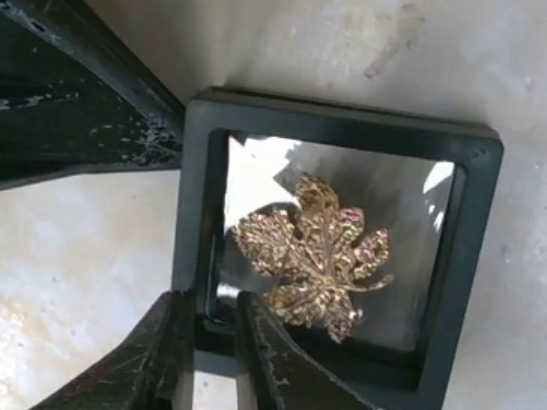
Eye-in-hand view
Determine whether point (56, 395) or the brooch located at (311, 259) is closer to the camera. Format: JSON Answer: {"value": "point (56, 395)"}
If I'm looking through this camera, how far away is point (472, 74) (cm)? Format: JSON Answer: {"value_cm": 15.4}
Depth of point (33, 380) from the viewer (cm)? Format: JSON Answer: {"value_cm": 21.4}
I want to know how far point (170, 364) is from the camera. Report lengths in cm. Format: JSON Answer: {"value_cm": 9.8}
